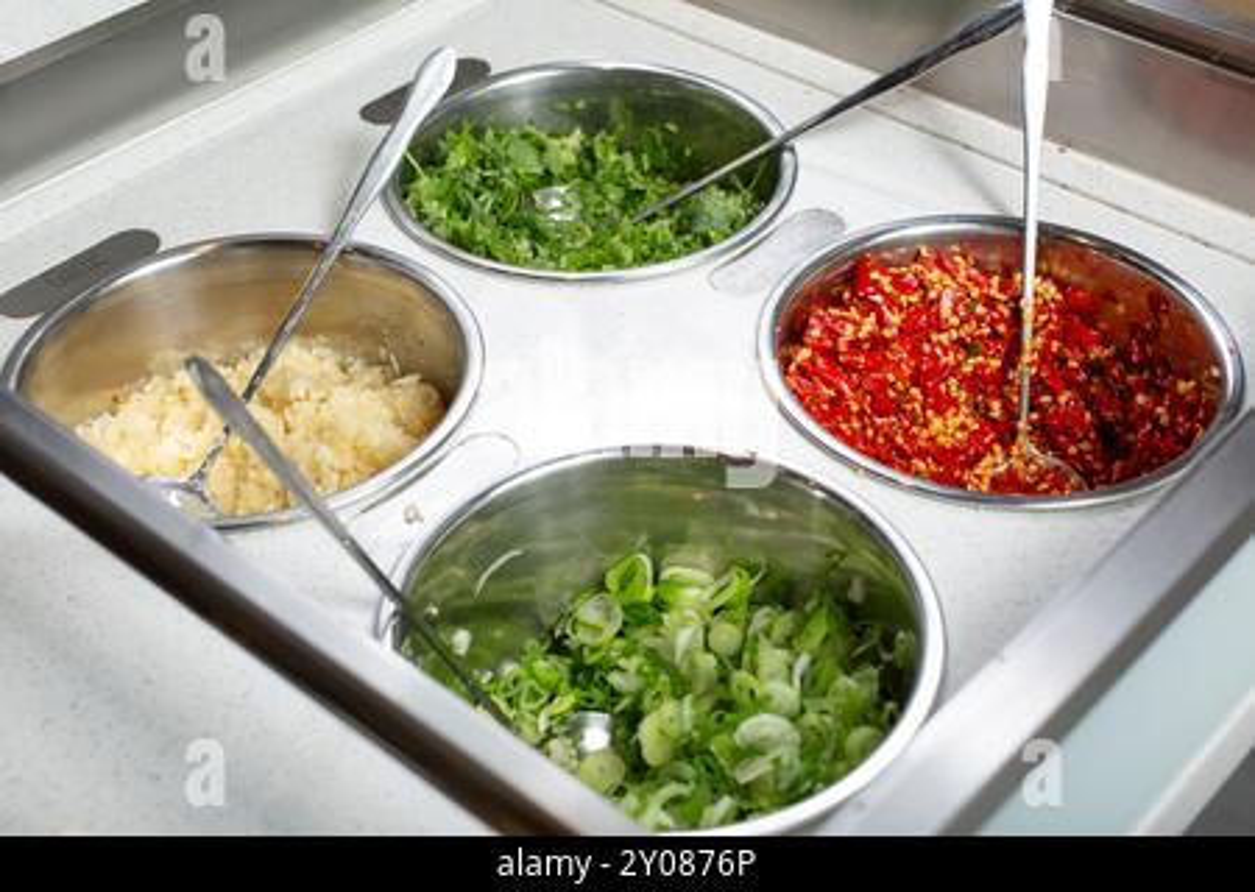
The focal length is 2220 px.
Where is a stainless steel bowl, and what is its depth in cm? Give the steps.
Pixel: (665, 514)
Opposite edges: (436, 531), (938, 603)
Apparent size = √((938 − 436)² + (603 − 531)²) = 507 px
True size ≈ 15.9 cm
Depth = focal length × true size ÷ apparent size = 2220 × 15.9 ÷ 507 = 69.6 cm
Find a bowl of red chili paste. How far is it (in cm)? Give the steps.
Pixel: (955, 358)
Opposite edges: (759, 335), (1239, 386)
Apparent size = √((1239 − 759)² + (386 − 335)²) = 483 px
True size ≈ 16.5 cm
Depth = focal length × true size ÷ apparent size = 2220 × 16.5 ÷ 483 = 75.8 cm
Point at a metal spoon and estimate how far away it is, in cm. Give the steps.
Pixel: (324, 266)
Opposite edges: (179, 505), (447, 48)
Apparent size = √((447 − 179)² + (505 − 48)²) = 530 px
True size ≈ 18.3 cm
Depth = focal length × true size ÷ apparent size = 2220 × 18.3 ÷ 530 = 76.7 cm
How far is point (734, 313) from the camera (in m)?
0.754
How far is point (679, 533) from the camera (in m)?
0.711
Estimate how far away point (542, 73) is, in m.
0.870
